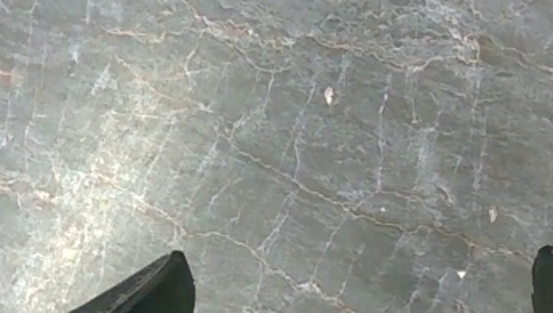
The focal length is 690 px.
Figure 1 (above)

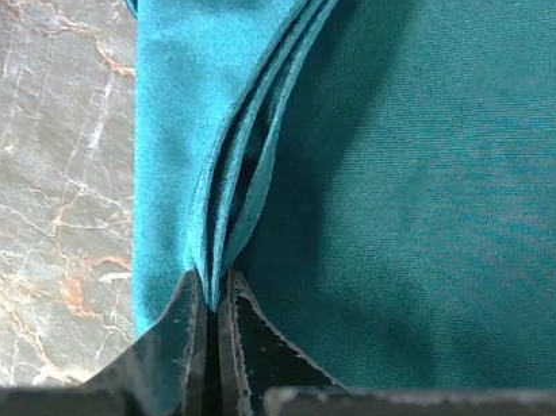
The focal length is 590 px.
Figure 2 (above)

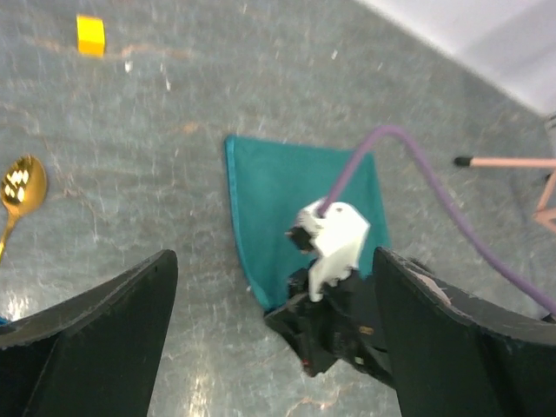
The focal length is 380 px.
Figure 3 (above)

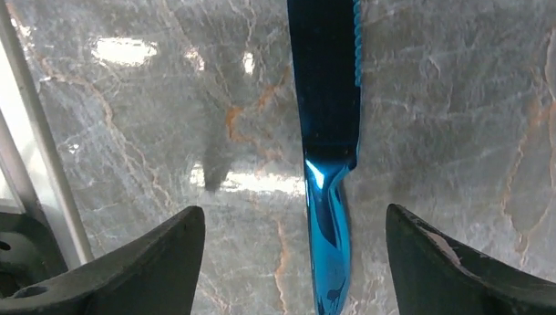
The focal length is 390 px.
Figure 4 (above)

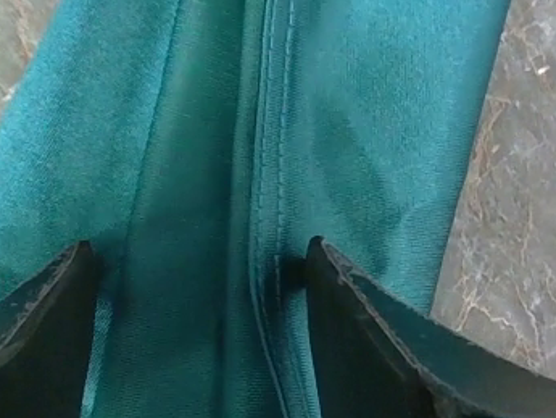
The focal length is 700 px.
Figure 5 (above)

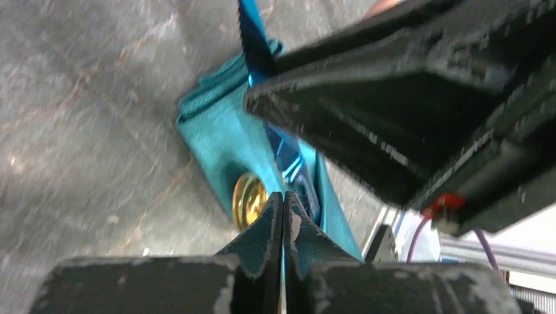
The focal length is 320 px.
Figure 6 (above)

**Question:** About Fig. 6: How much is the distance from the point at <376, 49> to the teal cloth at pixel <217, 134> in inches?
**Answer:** 4.0

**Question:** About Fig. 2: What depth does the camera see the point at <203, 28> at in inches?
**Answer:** 5.9

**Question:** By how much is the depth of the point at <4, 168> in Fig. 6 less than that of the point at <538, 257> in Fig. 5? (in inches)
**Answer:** 3.0

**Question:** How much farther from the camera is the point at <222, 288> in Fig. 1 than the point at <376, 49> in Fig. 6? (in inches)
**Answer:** 6.1

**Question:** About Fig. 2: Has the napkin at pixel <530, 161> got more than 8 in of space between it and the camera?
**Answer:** No.

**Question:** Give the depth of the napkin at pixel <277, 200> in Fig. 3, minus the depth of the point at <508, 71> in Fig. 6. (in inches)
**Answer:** 15.8

